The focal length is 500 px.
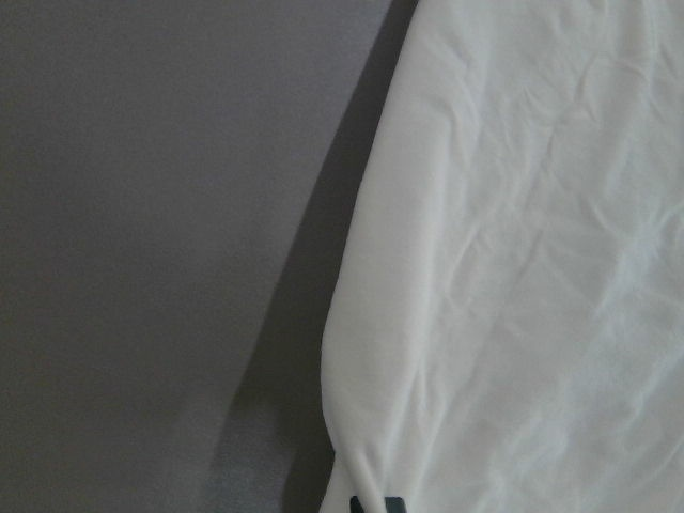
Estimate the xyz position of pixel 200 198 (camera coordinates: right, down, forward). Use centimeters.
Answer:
(-4.2, -1.8, 14.7)

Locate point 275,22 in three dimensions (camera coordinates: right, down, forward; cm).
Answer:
(-2.1, -7.3, 15.3)

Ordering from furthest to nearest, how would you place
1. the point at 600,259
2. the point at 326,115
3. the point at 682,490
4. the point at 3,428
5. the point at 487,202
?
the point at 682,490, the point at 600,259, the point at 487,202, the point at 326,115, the point at 3,428

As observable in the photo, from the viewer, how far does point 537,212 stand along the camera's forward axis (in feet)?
0.637

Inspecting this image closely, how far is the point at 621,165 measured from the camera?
0.691 feet

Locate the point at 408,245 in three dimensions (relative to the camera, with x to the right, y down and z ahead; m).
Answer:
(0.023, -0.005, 0.171)

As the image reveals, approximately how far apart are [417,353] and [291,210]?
6.3 cm

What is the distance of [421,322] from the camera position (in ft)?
0.555

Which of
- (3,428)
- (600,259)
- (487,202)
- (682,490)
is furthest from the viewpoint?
(682,490)

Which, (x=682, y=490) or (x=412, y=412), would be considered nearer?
(x=412, y=412)

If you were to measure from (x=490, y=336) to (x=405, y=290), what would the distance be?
4.6cm

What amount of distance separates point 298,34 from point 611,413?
200mm

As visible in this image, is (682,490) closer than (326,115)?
No

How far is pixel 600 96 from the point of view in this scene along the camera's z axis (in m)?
0.204

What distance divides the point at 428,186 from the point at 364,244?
0.108ft

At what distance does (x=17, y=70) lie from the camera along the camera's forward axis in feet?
0.415

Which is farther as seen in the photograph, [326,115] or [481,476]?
[481,476]

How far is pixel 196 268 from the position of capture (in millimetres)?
148

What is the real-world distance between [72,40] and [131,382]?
0.310ft

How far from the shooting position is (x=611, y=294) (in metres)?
0.214

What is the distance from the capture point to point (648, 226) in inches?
8.71

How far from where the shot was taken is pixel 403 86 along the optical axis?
0.561 feet

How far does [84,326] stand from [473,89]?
0.152 m
